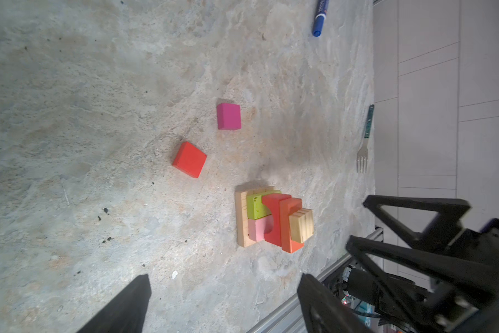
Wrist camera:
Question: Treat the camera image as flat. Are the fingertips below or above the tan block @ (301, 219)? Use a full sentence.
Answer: In the camera image, the fingertips are below the tan block @ (301, 219).

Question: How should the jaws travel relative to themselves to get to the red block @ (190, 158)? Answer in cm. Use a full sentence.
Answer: Using the gripper's own axes, the move from the fingertips to the red block @ (190, 158) is 3.7 centimetres to the left, 1.0 centimetres up and 13.9 centimetres forward.

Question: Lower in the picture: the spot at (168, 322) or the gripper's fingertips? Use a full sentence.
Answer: The spot at (168, 322) is lower in the picture.

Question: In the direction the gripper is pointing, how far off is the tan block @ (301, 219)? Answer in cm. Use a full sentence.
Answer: Moving straight along its axis, the tool tip reaches the level of the tan block @ (301, 219) after 11.2 centimetres.

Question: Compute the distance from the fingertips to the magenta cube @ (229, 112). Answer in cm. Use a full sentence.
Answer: The distance from the fingertips to the magenta cube @ (229, 112) is 20.0 centimetres.

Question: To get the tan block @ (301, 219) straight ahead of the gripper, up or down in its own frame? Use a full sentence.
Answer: In the gripper's frame, the vertical direction toward the tan block @ (301, 219) is down.

